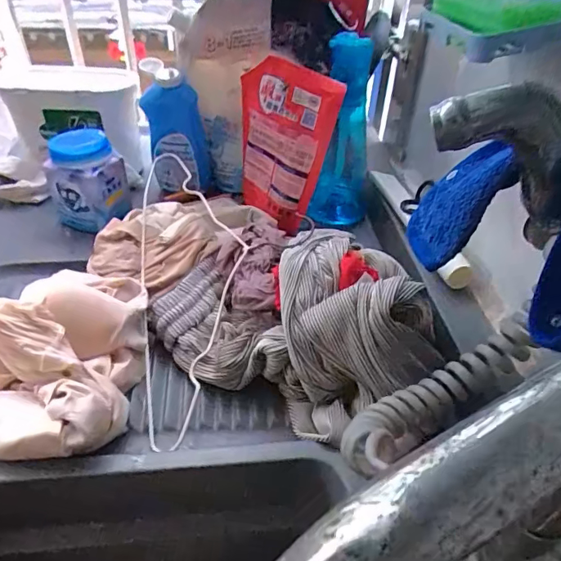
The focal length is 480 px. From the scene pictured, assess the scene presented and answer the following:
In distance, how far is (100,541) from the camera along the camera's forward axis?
0.448 metres

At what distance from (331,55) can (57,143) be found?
37.7 centimetres

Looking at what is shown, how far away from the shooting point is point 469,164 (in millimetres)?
330

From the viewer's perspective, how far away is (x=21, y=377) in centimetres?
44.1

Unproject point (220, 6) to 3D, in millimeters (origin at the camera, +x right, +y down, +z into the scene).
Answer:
(-76, -348, 604)

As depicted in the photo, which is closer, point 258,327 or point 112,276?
point 258,327

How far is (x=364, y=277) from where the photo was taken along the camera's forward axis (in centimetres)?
45.1

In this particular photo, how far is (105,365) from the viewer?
0.487m

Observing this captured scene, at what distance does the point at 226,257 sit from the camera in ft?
1.810

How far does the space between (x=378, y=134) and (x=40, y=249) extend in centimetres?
57.4

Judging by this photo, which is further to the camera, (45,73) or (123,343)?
(45,73)

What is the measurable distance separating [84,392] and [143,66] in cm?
46.5

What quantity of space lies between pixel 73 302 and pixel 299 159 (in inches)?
12.28

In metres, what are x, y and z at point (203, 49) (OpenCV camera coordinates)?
(-0.103, -0.309, 0.638)

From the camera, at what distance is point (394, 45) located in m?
0.674

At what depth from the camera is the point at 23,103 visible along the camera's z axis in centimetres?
72.3

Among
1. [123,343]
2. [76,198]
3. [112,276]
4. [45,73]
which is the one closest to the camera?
[123,343]

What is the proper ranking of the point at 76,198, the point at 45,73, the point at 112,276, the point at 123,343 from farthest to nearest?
the point at 45,73
the point at 76,198
the point at 112,276
the point at 123,343

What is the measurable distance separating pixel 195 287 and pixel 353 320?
0.209 m

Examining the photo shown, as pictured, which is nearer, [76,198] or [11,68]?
[76,198]

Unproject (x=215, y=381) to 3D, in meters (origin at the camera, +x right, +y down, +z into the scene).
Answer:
(-0.068, 0.106, 0.499)

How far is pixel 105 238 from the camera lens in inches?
22.75

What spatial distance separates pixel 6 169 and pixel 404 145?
25.11 inches
